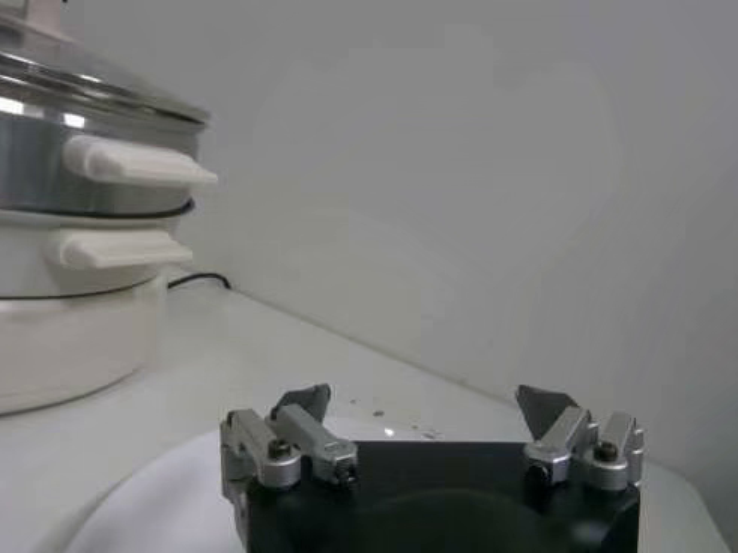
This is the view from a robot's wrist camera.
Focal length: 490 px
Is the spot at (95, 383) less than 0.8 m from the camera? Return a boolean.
True

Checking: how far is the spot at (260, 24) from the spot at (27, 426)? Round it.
It's about 0.55 m.

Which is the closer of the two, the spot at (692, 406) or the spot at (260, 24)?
The spot at (692, 406).

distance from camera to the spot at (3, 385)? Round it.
Close to 0.34 m.

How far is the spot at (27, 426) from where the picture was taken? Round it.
Estimated at 0.35 m.

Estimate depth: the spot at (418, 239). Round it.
0.62 m.

